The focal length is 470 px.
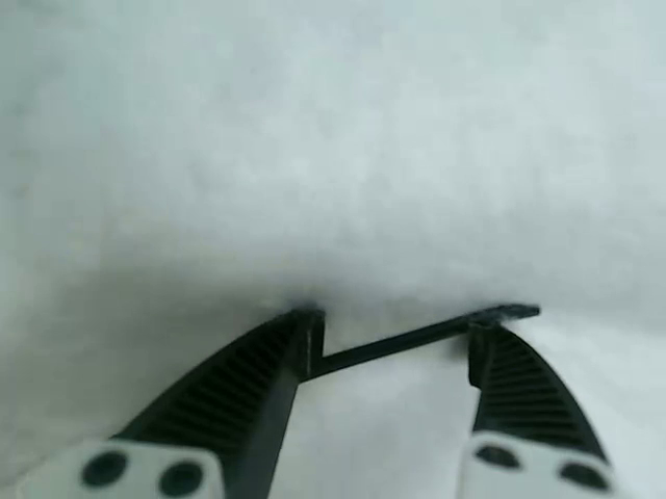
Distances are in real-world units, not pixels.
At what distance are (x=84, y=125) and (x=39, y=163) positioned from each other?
0.02m

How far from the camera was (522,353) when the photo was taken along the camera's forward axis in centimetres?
10.4

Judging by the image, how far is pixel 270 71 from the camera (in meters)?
0.12

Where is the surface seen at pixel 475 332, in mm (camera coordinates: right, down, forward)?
(35, 22, 114)

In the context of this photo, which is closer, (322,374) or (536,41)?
(536,41)

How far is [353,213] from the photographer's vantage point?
0.12 meters

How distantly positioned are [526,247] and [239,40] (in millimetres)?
87

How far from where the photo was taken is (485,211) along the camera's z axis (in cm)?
11.8

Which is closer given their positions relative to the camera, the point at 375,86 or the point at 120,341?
the point at 375,86

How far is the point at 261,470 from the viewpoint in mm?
91

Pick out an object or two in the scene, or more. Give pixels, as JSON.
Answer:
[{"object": "cord", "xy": [396, 342]}]

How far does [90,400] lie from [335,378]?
7.6 centimetres

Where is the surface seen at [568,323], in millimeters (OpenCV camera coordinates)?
(63, 21, 124)

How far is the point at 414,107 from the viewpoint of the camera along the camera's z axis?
4.49 inches

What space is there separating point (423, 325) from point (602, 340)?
4.6 centimetres

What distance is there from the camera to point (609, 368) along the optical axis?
0.413ft

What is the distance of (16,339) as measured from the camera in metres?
0.14

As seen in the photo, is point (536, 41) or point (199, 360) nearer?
point (536, 41)
